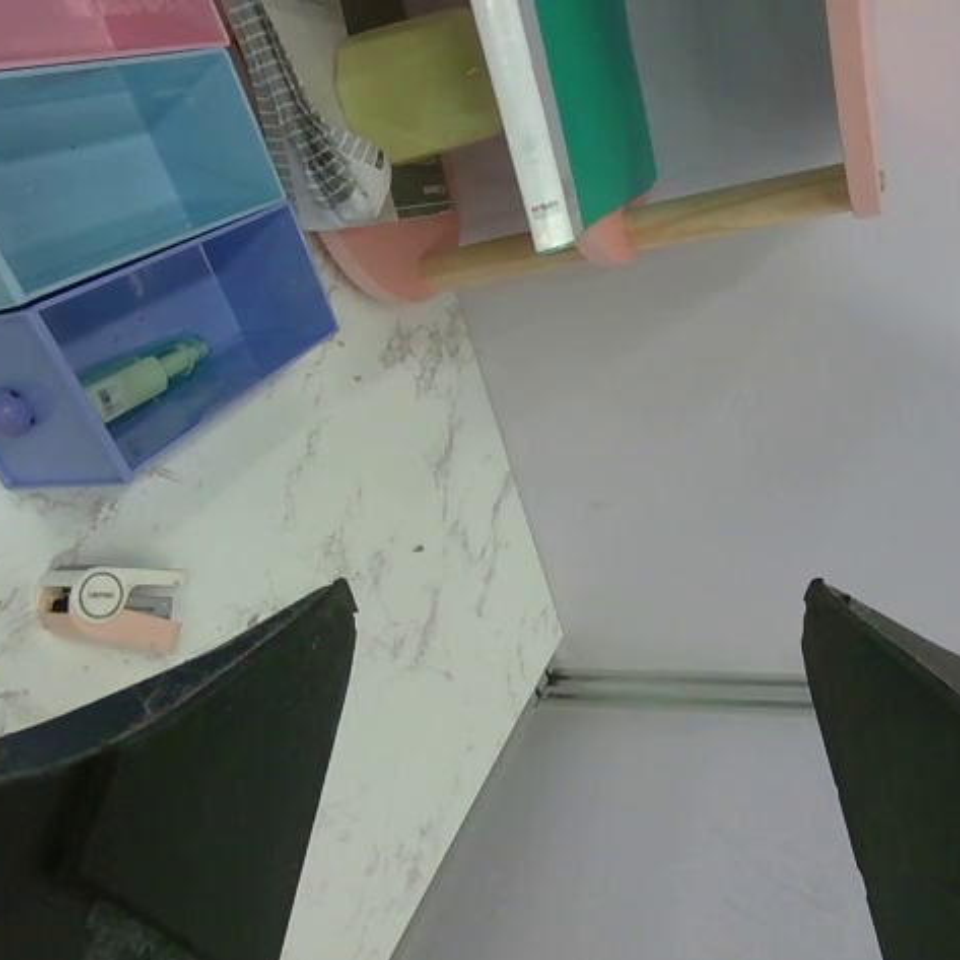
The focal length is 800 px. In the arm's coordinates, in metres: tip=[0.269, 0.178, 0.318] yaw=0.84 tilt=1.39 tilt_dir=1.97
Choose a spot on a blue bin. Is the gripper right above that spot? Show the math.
Blue bin: at (82, 167)
Going straight down, the gripper lands: left of the image
Error right in the image ~ 0.076 m
Error up in the image ~ 0.229 m
Image right, in the arm's axes = (cos(yaw), sin(yaw)) = (cos(0.84), sin(0.84)) = (0.667, 0.745)
Image up, in the arm's axes = (-sin(yaw), cos(yaw)) = (-0.745, 0.667)
Move = error right * image right + error up * image up = 0.076 * (0.667, 0.745) + 0.229 * (-0.745, 0.667) = (-0.120, 0.209) m
Goal = tip + move = (0.269, 0.178) + (-0.120, 0.209) = (0.149, 0.387) m
Length of the move = sqrt((-0.120)**2 + 0.209**2) = 0.241 m
Lined up (within 0.02 m)? 0.241 >= 0.02, so no
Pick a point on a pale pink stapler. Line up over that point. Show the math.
Pale pink stapler: at (116, 607)
Going straight down, the gripper lands: left of the image
Error right in the image ~ 0.112 m
Error up in the image ~ 0.017 m
Image right, in the arm's axes = (cos(yaw), sin(yaw)) = (cos(0.84), sin(0.84)) = (0.667, 0.745)
Image up, in the arm's axes = (-sin(yaw), cos(yaw)) = (-0.745, 0.667)
Move = error right * image right + error up * image up = 0.112 * (0.667, 0.745) + 0.017 * (-0.745, 0.667) = (0.062, 0.095) m
Goal = tip + move = (0.269, 0.178) + (0.062, 0.095) = (0.331, 0.273) m
Length of the move = sqrt(0.062**2 + 0.095**2) = 0.113 m
Lined up to begin with (within 0.02 m)? 0.113 >= 0.02, so no
